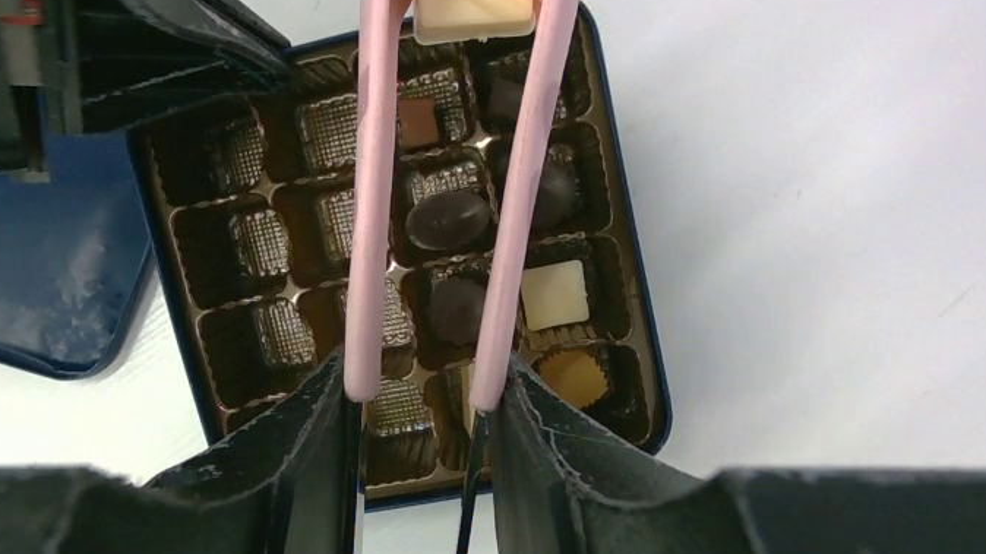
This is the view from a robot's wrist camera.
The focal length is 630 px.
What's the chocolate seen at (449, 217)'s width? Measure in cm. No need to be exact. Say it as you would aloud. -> two centimetres
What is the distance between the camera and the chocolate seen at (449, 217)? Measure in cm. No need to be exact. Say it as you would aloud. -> twenty-three centimetres
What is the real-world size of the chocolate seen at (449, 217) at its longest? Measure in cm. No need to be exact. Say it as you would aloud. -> three centimetres
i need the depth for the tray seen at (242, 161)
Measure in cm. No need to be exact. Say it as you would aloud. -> twenty-four centimetres
